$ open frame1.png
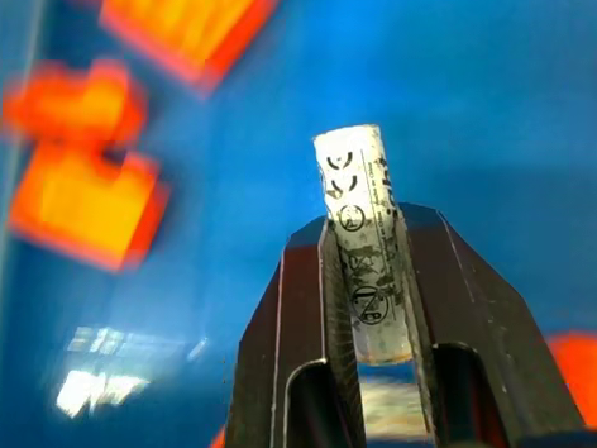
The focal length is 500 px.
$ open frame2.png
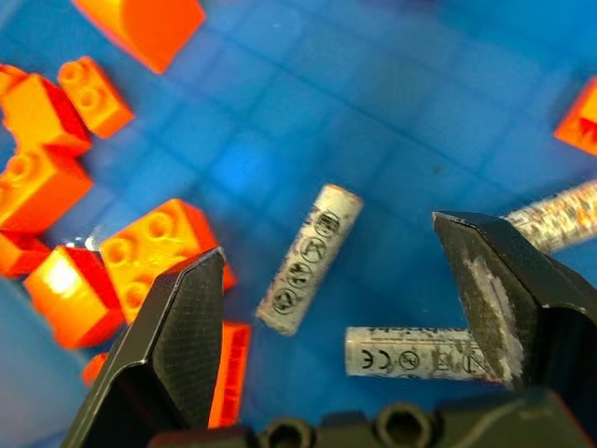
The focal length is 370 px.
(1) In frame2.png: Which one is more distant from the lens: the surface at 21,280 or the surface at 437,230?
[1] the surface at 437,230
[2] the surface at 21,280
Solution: [2]
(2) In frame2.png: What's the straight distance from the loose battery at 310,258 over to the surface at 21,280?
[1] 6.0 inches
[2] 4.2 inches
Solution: [2]
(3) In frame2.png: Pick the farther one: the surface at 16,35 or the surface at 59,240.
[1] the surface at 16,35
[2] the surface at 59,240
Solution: [1]
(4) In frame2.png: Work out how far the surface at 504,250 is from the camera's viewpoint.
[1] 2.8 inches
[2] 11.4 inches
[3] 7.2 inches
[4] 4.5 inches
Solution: [1]
